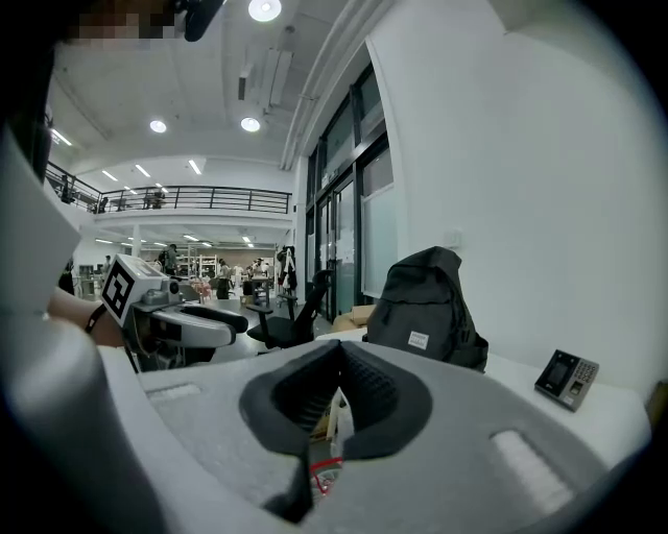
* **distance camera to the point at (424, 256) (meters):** 0.41
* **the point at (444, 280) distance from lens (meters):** 0.33
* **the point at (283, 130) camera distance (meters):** 3.89
